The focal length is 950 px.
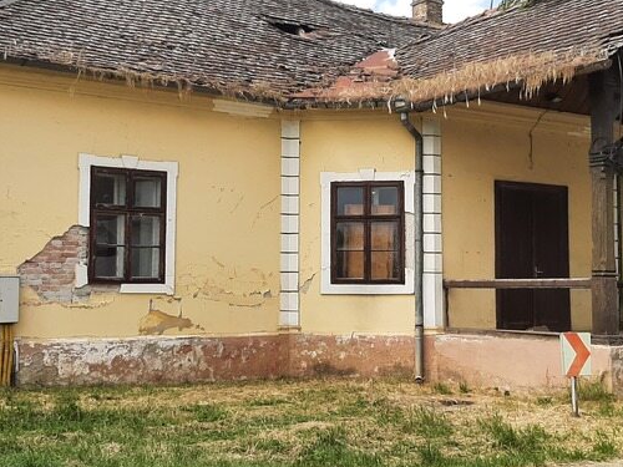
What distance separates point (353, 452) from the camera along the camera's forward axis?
711cm

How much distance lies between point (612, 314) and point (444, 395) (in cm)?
210

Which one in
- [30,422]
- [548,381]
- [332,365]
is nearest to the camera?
[30,422]

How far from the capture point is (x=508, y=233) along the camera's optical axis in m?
13.3

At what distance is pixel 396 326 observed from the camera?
12377mm

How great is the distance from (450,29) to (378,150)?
3.31 m

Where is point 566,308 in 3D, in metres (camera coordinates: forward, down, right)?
(14.07, 1.10, 3.76)

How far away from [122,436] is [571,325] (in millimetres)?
8277

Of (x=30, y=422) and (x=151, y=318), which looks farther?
(x=151, y=318)

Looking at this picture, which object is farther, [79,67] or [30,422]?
[79,67]

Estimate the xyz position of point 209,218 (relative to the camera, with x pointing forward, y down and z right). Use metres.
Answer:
(12.53, -0.20, -1.34)

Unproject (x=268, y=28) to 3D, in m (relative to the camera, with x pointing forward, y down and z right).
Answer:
(15.15, -3.30, -0.69)

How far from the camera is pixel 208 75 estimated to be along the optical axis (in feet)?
41.1

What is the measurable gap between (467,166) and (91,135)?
4963 mm

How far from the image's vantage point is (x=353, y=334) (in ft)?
41.3

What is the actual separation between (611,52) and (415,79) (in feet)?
11.1

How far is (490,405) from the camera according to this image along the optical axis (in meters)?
10.0

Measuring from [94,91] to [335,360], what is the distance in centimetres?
468

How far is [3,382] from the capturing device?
35.7ft

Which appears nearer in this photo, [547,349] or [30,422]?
[30,422]

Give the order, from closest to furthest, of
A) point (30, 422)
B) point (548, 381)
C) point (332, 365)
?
point (30, 422)
point (548, 381)
point (332, 365)

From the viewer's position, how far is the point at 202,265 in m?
12.4

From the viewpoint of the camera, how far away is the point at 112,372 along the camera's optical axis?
11618 mm
